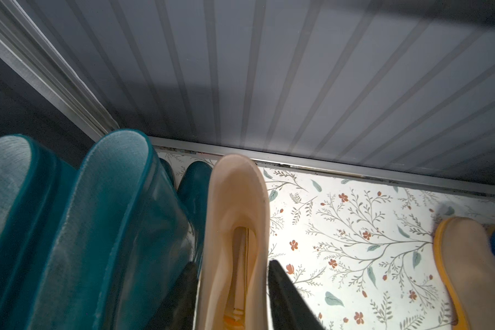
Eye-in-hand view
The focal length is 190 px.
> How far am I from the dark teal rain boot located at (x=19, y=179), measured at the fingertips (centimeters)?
~13.1 cm
